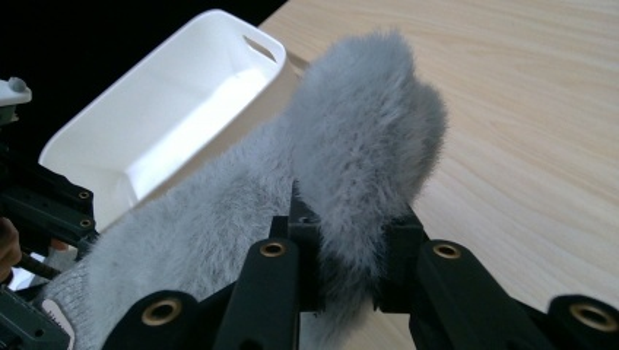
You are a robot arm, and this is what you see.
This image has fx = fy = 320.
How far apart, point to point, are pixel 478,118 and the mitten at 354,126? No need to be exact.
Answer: Just about 26 cm.
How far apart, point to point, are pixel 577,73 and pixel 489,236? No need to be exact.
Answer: Just about 18 cm.
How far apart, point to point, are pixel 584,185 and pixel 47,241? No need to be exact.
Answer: Just about 38 cm.
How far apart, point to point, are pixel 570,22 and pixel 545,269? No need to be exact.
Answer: Just about 25 cm.
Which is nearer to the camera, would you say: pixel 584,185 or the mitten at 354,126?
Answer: The mitten at 354,126 is nearer the lens.
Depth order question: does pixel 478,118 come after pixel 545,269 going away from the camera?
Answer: Yes.
